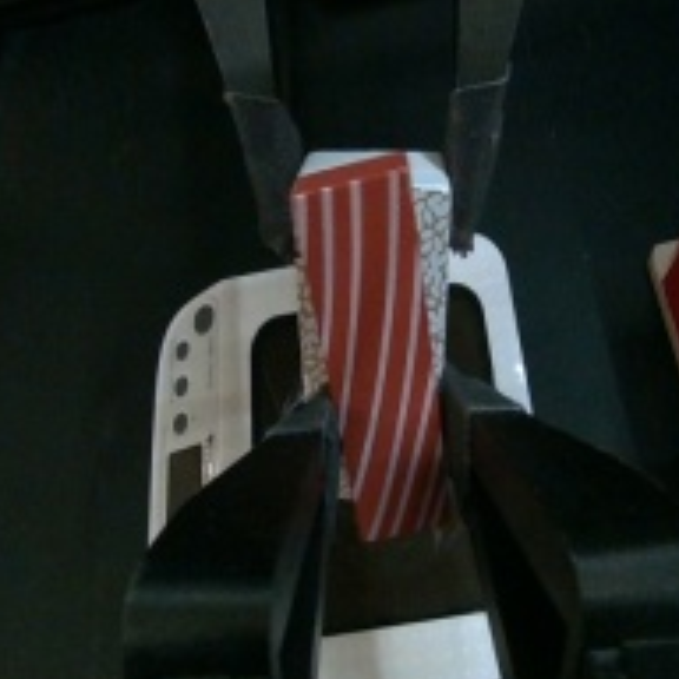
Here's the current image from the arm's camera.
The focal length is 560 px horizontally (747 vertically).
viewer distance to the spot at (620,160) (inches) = 11.7
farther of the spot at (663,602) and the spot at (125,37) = spot at (125,37)
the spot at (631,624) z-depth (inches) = 2.7
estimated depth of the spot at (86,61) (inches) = 15.4
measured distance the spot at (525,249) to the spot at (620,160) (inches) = 2.8
